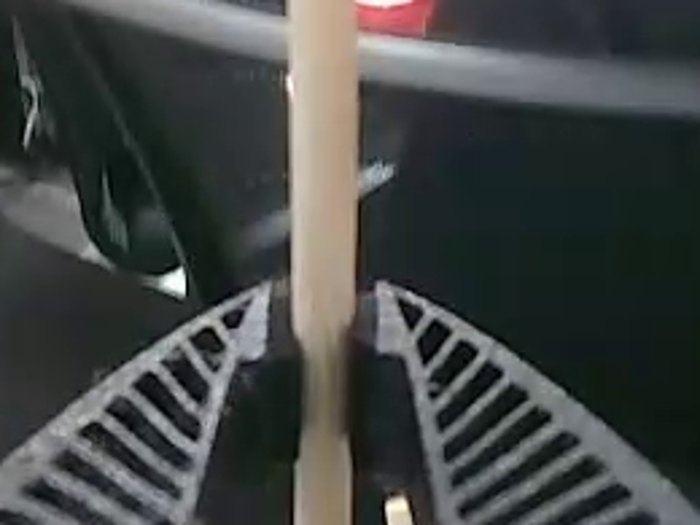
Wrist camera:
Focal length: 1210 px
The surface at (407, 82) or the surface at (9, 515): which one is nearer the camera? the surface at (9, 515)
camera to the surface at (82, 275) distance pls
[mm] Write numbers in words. six hundred forty-three millimetres
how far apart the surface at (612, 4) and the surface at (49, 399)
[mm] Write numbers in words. three hundred twenty-three millimetres
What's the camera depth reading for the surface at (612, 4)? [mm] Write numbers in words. five hundred eighty-nine millimetres
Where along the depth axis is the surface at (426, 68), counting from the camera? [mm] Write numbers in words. four hundred seventy-seven millimetres
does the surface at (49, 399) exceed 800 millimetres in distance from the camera no
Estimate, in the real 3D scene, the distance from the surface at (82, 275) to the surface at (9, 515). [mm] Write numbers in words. five hundred fifty-seven millimetres
